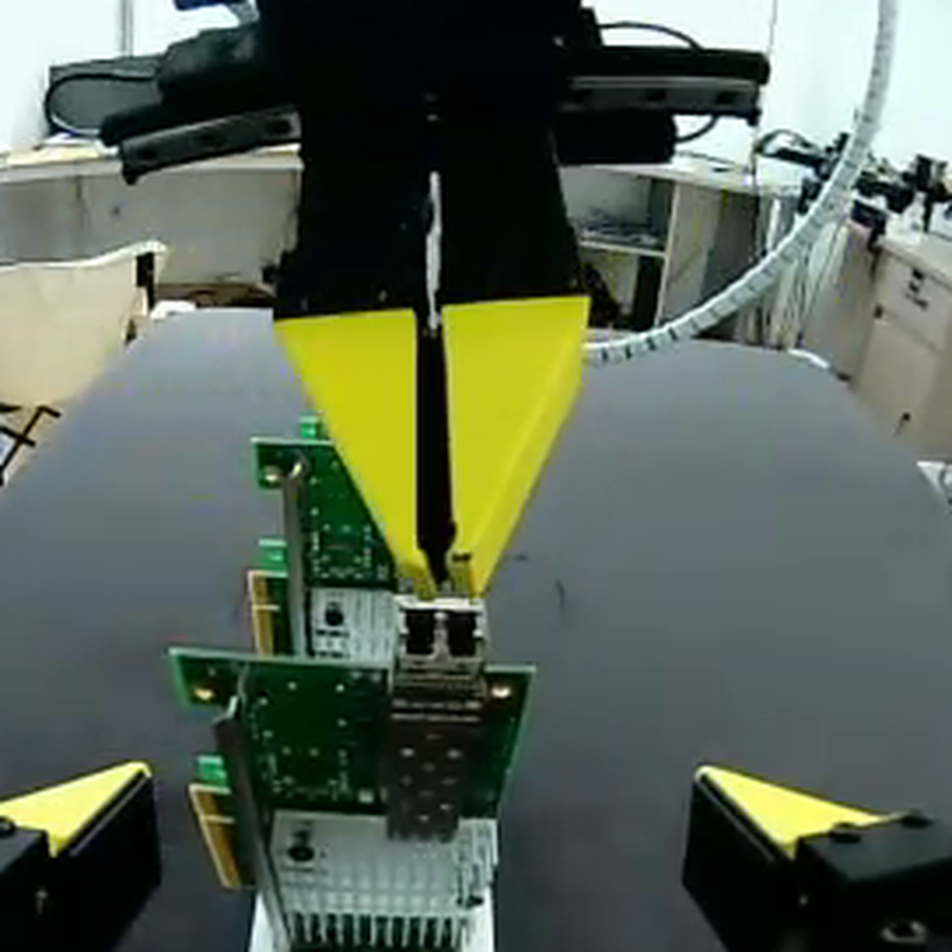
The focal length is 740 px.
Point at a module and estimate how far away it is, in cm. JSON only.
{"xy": [351, 789], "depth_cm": 14.4}
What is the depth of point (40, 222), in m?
2.78
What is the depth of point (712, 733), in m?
0.30
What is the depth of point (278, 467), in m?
0.19
